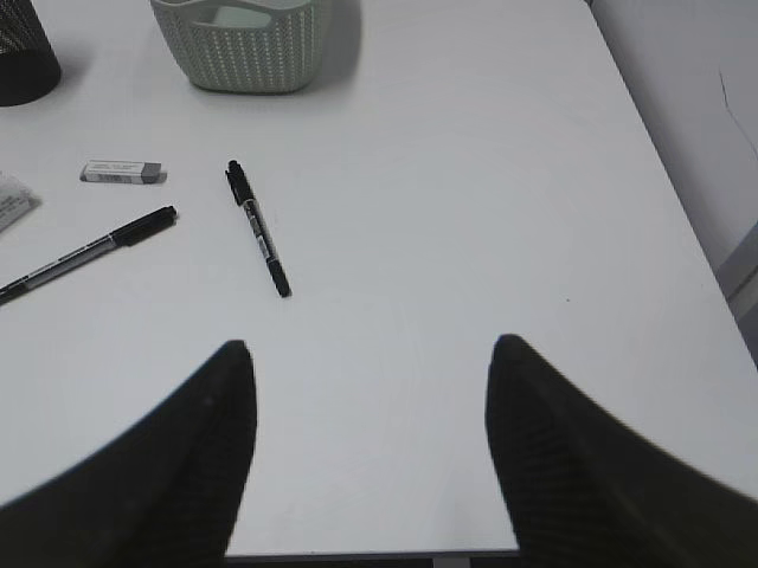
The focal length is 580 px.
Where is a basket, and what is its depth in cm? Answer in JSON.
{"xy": [249, 44], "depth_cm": 48.1}
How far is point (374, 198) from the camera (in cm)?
45.9
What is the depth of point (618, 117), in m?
0.523
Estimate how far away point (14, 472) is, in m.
0.325
